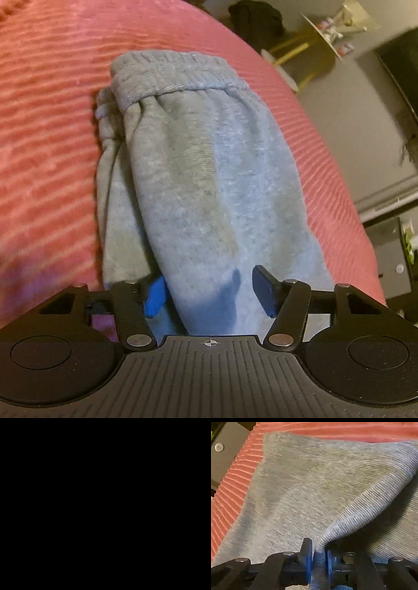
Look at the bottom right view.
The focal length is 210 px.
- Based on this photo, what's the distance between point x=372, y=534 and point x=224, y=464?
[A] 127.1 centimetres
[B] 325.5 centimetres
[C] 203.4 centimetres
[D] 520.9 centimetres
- A
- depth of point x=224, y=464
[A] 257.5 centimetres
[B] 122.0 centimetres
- B
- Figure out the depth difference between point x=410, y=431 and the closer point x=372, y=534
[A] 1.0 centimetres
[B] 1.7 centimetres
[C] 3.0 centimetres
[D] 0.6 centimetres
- C
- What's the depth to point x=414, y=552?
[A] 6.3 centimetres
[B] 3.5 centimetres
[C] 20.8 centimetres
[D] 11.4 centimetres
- D
